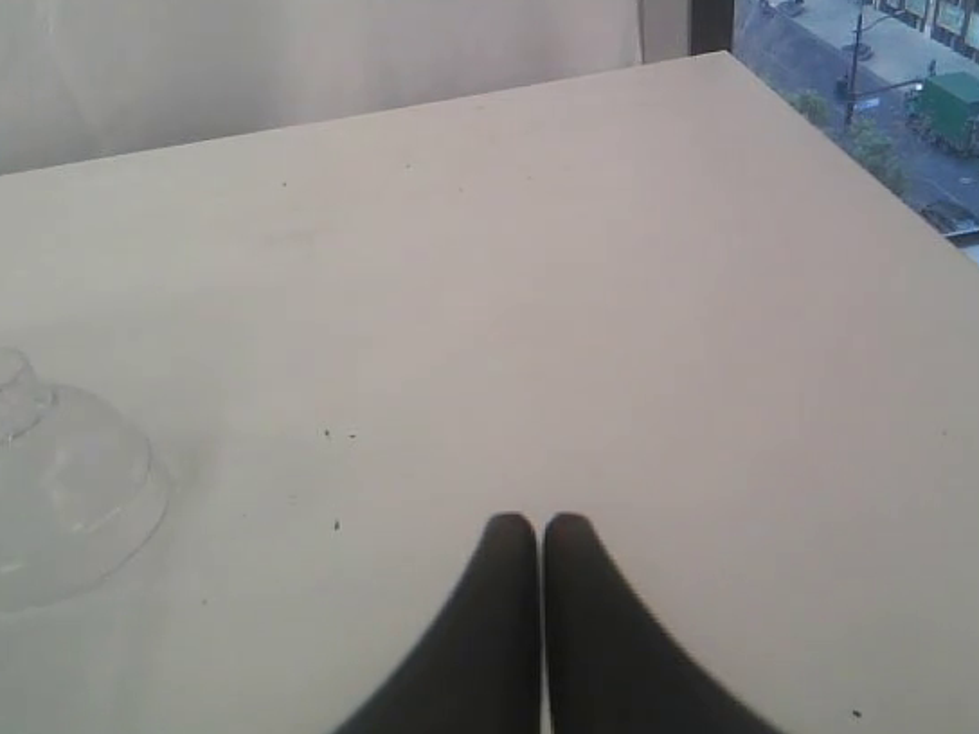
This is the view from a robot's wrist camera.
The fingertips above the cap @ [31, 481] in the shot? nope
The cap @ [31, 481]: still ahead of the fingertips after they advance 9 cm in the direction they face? yep
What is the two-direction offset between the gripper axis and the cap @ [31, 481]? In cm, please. left 18.2 cm; down 8.5 cm
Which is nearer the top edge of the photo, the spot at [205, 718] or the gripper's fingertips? the gripper's fingertips
